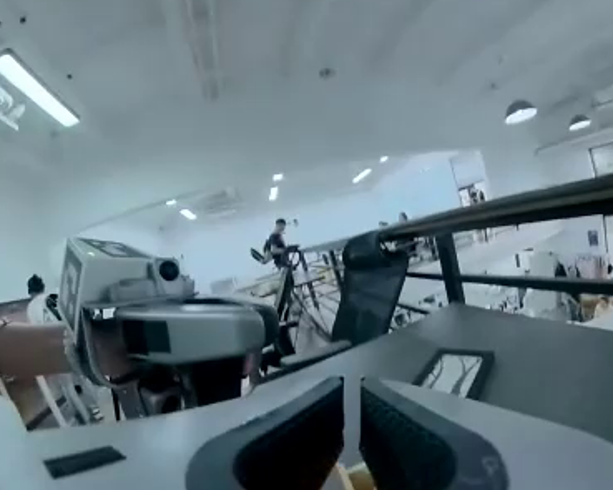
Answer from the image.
Does the spot at x=397, y=142 lie beyond 6 m of the camera? Write 1 for yes and 0 for no. 0
The spot at x=353, y=143 nearer to the lens than the spot at x=524, y=372? Write 1 for yes and 0 for no. 0
From where the camera sits, does the spot at x=156, y=82 lie nearer than the spot at x=354, y=294? Write 1 for yes and 0 for no. 0
I need the actual distance from the spot at x=354, y=294 to the spot at x=524, y=372, not the on-screen one. Around 0.97 m.
Camera distance of the spot at x=293, y=100? Around 3.50 m.
How distant is the spot at x=293, y=100 from the spot at x=281, y=155? Around 0.86 m.
Along the viewing direction, how far away is the spot at x=281, y=155? Around 3.97 m.
